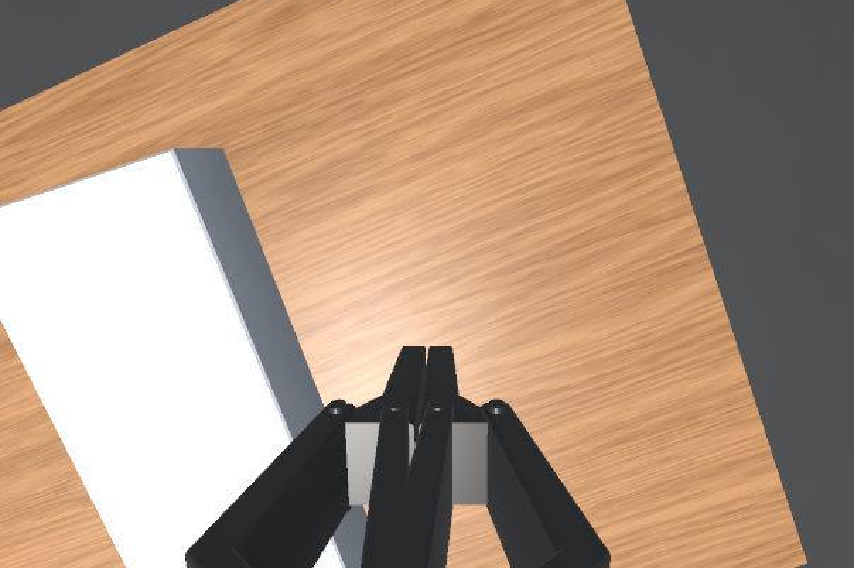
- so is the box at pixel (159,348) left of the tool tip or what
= yes
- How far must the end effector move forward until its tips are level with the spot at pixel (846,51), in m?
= 0.021
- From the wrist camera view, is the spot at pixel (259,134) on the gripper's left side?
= yes
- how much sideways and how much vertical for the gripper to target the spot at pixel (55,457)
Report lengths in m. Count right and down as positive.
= [-0.161, 0.050]
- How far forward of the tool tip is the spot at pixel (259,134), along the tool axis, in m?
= 0.023
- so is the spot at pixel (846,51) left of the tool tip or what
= no
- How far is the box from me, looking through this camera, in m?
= 0.152
